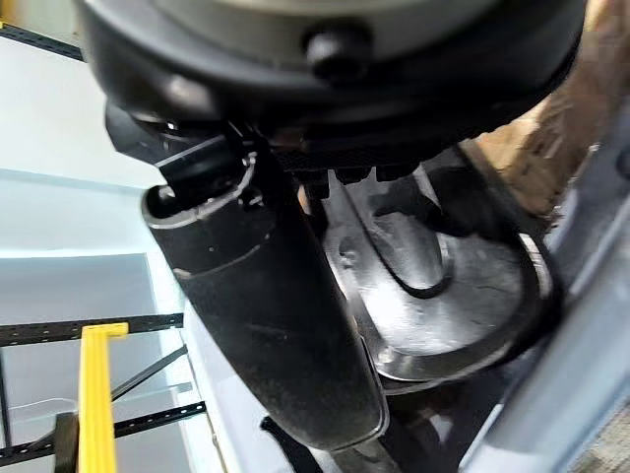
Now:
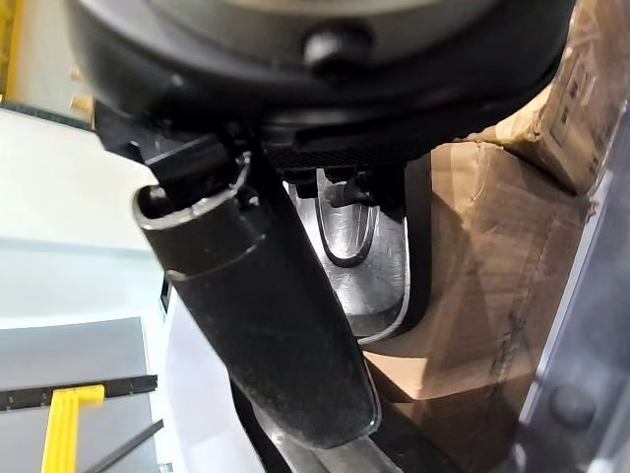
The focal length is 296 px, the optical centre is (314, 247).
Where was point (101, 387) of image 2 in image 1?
[126, 325]
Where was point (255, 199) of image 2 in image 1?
on the gripper
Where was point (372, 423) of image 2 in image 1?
on the gripper
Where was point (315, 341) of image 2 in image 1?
on the gripper
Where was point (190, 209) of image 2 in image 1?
on the gripper
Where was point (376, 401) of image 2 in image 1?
on the gripper
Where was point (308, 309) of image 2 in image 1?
on the gripper
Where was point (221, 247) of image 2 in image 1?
on the gripper
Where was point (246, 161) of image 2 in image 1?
on the gripper
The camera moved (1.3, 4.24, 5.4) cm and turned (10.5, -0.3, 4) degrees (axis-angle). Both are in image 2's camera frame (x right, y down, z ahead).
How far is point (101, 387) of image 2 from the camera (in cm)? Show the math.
Match in image 1: (126, 325)
Lens distortion: small
With the camera's turn undone = (126, 325) rotated by (-10.5, 0.3, -4) degrees = (123, 401)
Disparity in x = 123 - 101 = 22 px
Pixels from centre = 123 - 314 = -191 px
Depth = (focal length * move right - pixels from centre * move ahead) / disparity = (296 * 1.3 - (-191) * 5.4) / 22 = (384.8 - (-1031.4)) / 22 = 1416.2 / 22 = 64.4 cm
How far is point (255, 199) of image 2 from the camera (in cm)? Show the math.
Match in image 1: it moves with the camera, so can't triangulate
Estimated depth ≈ 5.5 cm
